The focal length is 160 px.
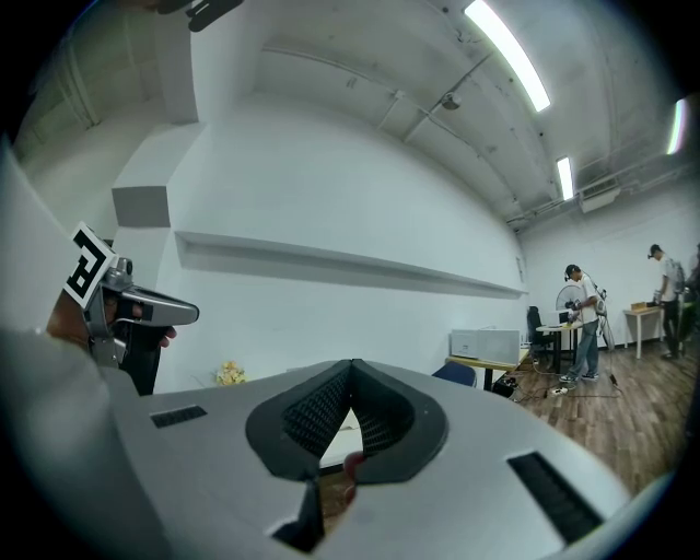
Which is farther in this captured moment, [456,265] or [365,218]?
[456,265]

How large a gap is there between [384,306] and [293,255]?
0.697 m

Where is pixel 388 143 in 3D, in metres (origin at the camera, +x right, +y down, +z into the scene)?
(0.379, -1.409, 1.407)

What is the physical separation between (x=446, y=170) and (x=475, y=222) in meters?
0.825

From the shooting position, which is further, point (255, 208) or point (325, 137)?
point (325, 137)

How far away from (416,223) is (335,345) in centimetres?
108.7

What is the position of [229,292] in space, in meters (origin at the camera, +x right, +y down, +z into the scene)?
(-0.657, 0.068, 0.765)

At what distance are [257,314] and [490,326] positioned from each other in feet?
7.981

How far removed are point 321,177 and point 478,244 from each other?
6.284ft

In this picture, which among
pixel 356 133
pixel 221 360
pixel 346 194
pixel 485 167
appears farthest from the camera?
pixel 485 167

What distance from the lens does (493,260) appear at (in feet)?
6.106

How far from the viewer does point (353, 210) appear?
1.014 meters

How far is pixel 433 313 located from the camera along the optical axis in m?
1.352

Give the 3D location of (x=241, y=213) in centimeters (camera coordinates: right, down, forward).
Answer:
(-57.2, -34.1, 72.7)

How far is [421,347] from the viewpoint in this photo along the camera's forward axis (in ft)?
4.023

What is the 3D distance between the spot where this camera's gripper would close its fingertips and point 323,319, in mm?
881

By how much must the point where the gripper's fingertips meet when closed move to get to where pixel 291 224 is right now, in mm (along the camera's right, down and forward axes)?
(-315, -347, 719)

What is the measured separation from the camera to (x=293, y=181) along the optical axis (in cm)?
88.5

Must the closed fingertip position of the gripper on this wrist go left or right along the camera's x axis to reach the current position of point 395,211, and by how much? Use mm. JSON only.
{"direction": "right", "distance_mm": 333}

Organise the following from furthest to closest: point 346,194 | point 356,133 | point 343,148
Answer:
point 356,133 → point 343,148 → point 346,194

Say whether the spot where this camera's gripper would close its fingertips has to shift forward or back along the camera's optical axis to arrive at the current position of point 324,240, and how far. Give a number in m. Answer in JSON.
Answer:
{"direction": "forward", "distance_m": 0.777}

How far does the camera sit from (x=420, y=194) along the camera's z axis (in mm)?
1386

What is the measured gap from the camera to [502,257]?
6.856 feet

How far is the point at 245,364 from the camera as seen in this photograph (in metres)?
0.725

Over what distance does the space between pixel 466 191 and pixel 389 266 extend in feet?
6.567

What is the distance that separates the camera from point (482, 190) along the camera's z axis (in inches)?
85.25

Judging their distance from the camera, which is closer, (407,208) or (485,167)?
(407,208)
